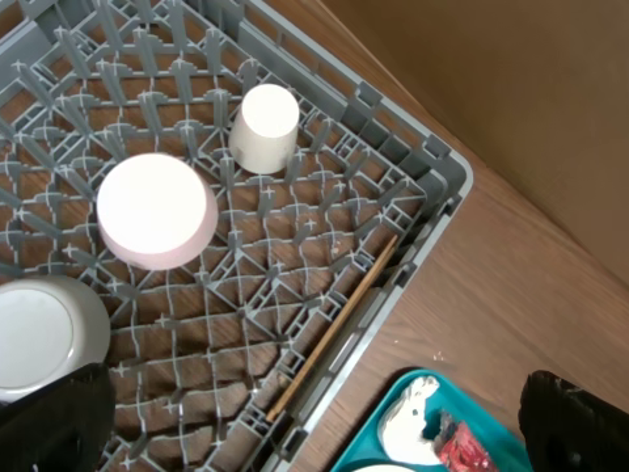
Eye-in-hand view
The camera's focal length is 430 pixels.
I'd like to know which is nearer the camera: the chopstick at (336,327) or the pink bowl at (156,209). -> the pink bowl
I'm trying to tell which is farther from the camera, the spot at pixel (510,216) or the white bowl at (28,337). -> the spot at pixel (510,216)
depth from camera for the white cup at (264,127) -> 418mm
How much distance separates the camera from the spot at pixel (545,196)? -> 570mm
What is the depth value of the spot at pixel (271,81)? -> 539mm
